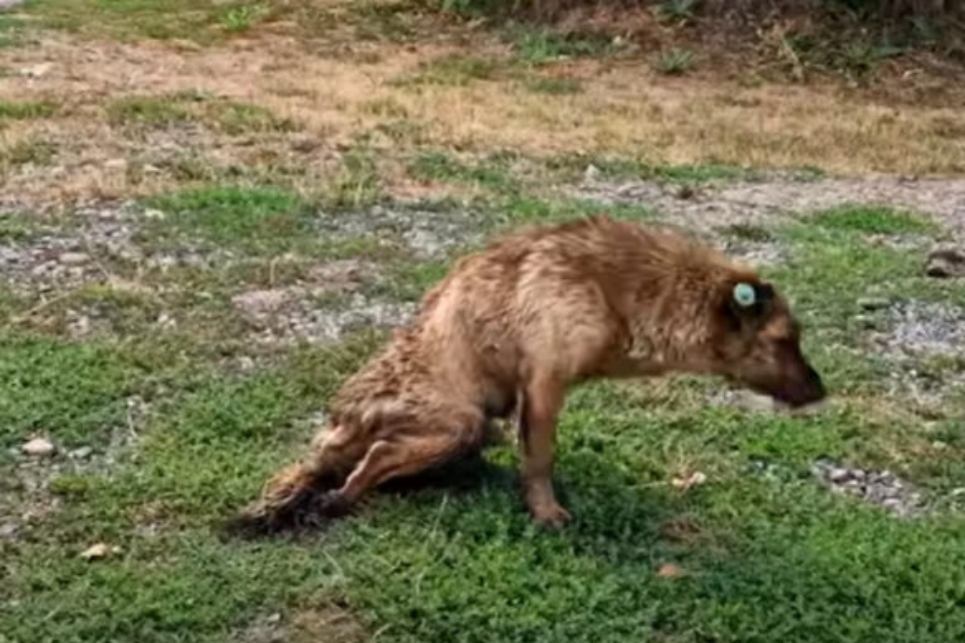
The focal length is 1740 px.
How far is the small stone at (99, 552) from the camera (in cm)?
398.2
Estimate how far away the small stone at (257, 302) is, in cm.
603.9
